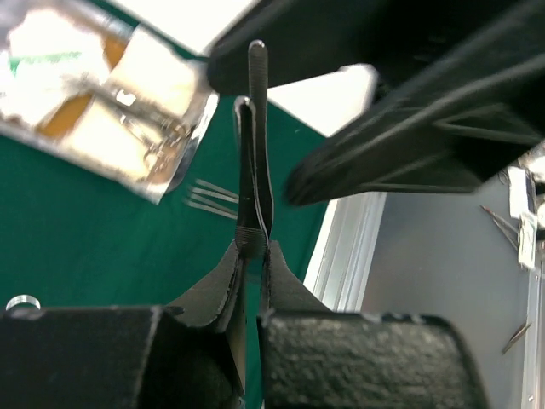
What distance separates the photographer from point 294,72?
0.344ft

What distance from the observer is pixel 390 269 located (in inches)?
21.83

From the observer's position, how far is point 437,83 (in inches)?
2.99

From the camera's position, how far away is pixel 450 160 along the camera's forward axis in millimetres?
107

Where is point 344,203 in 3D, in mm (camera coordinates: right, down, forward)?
(119, -8, 542)

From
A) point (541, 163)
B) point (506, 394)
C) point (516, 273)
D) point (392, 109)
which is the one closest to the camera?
point (392, 109)

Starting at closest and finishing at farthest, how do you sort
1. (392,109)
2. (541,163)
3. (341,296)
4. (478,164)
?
(392,109), (478,164), (341,296), (541,163)

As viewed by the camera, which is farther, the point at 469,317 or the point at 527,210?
the point at 527,210

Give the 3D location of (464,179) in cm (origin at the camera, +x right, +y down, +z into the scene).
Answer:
(6.5, -1.0, 11.2)

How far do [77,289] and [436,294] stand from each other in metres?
0.555

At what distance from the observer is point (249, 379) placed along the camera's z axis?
6.0cm

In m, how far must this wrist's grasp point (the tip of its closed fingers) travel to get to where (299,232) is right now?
0.342

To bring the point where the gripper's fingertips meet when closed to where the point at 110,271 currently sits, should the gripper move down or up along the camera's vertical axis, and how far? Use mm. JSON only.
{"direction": "down", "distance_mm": 54}

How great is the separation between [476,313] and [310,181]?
2.251ft

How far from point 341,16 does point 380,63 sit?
0.130ft

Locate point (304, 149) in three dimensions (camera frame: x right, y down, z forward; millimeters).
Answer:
(52, -91, 521)

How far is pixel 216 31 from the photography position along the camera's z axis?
495 millimetres

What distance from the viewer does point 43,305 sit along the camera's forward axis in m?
0.345

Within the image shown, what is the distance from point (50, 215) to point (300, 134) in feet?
1.152

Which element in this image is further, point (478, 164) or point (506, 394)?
point (506, 394)

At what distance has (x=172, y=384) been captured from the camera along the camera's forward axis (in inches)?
1.46

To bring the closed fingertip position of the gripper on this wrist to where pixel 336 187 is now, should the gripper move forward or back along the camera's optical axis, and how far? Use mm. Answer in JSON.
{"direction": "back", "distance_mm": 65}

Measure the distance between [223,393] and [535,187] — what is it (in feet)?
3.046

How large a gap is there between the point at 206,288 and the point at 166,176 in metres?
0.349

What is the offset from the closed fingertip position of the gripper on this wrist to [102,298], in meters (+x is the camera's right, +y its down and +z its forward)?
(-0.181, 0.083, 0.218)

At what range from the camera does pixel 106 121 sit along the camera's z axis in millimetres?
396

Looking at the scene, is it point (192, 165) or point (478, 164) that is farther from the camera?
point (192, 165)
